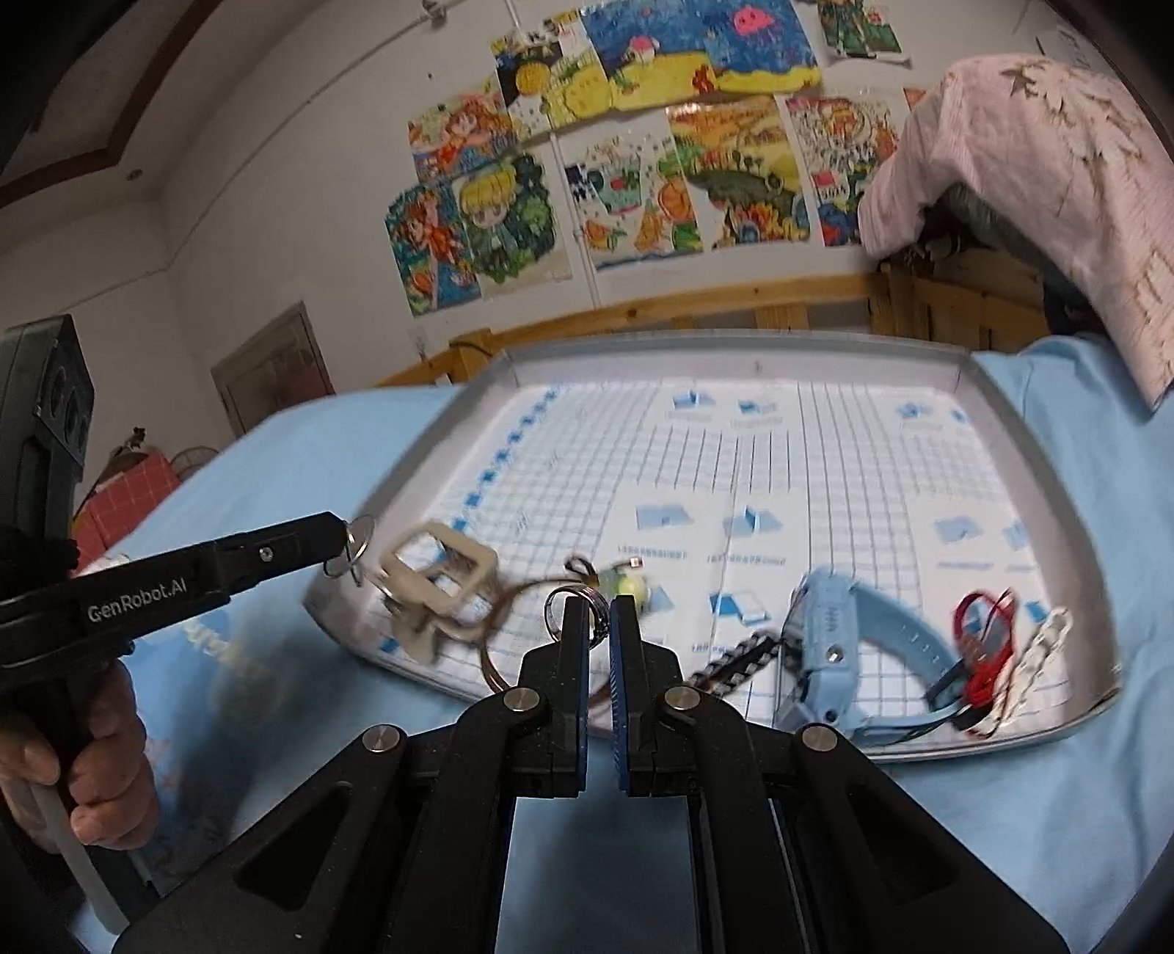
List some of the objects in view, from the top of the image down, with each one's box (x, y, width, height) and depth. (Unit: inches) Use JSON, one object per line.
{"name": "colorful children's drawing", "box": [408, 74, 109, 110], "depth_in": 34.0}
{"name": "colorful children's drawing", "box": [668, 95, 141, 152], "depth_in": 29.2}
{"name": "colorful children's drawing", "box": [566, 135, 136, 134], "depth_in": 34.4}
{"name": "colorful children's drawing", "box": [453, 152, 118, 145], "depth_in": 37.8}
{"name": "colorful children's drawing", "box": [385, 184, 96, 132], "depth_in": 40.8}
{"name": "beige plastic hair clip", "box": [380, 521, 120, 142], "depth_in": 6.7}
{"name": "light blue watch", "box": [773, 569, 193, 178], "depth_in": 4.4}

